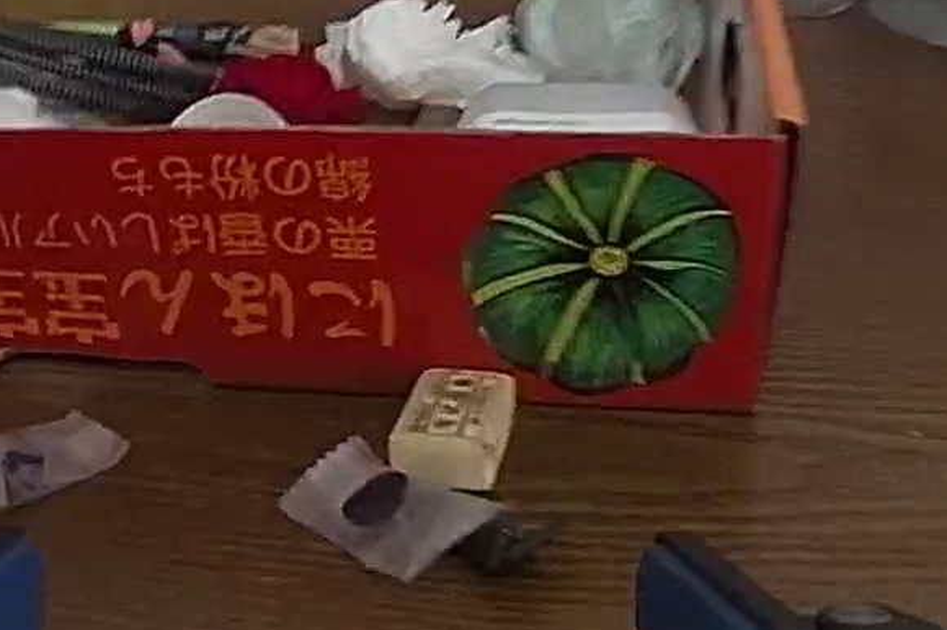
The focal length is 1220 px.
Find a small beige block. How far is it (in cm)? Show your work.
Pixel: (453, 430)
Endpoints: (402, 412), (508, 438)
Apparent size = √((508 - 402)² + (438 - 412)²) = 109 px
True size ≈ 2.4 cm
Depth = focal length · true size / apparent size = 1220 · 2.4 / 109 = 26.9 cm
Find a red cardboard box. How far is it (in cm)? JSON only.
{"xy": [606, 268], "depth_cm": 25.5}
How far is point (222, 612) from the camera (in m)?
0.23
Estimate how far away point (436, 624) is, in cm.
22.4
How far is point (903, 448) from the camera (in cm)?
25.2
